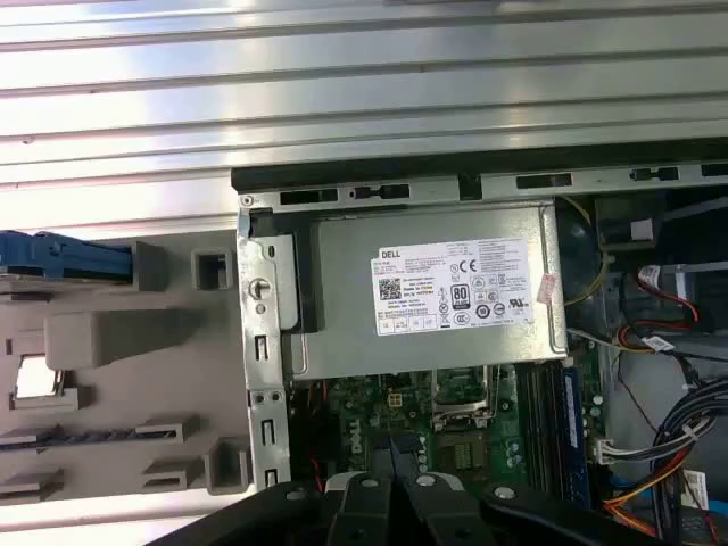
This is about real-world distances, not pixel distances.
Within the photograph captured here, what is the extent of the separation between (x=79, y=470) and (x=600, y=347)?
0.43 metres

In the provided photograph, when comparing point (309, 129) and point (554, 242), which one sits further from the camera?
point (309, 129)

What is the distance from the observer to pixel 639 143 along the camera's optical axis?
0.21 meters

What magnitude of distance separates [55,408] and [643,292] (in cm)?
45.0

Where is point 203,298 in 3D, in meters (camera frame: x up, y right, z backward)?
(-0.015, -0.129, -0.366)

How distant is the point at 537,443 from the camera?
13.93 inches

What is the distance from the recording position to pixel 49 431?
34.9 centimetres

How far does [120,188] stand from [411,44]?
277 mm

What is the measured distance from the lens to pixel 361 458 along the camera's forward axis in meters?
0.35

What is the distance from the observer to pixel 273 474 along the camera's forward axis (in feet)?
0.66

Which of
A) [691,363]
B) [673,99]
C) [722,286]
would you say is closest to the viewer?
[722,286]

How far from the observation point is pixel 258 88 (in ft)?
1.25

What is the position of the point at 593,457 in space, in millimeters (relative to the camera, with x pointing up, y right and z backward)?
(-137, 177, -342)

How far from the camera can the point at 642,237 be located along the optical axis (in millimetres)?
229

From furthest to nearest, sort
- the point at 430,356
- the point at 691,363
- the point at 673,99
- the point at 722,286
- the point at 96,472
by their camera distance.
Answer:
the point at 673,99
the point at 96,472
the point at 691,363
the point at 722,286
the point at 430,356

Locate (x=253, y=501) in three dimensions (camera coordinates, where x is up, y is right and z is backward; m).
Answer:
(-0.051, -0.025, -0.104)

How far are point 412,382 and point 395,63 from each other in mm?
270

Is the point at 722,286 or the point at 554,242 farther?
the point at 722,286

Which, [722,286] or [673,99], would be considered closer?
[722,286]

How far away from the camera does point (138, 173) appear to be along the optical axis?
377mm

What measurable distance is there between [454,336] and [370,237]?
6.3 centimetres

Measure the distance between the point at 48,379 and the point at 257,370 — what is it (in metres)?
0.25

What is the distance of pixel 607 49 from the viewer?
0.39 m
